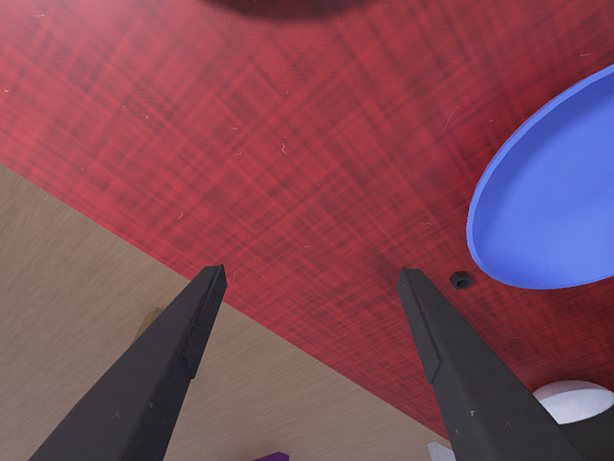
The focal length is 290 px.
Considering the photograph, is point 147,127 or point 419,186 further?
point 419,186

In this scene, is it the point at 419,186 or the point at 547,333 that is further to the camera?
the point at 547,333

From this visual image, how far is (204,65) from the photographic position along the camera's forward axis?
0.14 metres

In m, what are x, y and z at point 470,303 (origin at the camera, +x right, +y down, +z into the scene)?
(0.135, 0.060, 0.241)

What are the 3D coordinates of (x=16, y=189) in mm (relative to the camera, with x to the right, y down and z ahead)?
(-1030, -144, 1033)

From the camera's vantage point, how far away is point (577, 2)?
0.409 feet

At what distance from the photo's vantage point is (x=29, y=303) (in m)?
1.39

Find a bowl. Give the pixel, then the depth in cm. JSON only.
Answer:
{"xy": [551, 194], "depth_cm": 17.6}

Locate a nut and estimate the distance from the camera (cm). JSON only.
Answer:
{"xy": [460, 280], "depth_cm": 21.5}

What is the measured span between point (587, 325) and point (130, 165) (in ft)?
1.26

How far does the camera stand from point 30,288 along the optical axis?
4.375 feet

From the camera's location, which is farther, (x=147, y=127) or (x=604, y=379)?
(x=604, y=379)

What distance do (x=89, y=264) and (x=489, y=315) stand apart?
4.844 ft

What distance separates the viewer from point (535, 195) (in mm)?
176

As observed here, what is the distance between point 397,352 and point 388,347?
1.4 centimetres

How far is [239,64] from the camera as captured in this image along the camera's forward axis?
13.7cm

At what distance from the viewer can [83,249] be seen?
119.8 centimetres

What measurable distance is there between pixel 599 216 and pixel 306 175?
186mm

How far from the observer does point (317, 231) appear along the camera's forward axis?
0.644ft
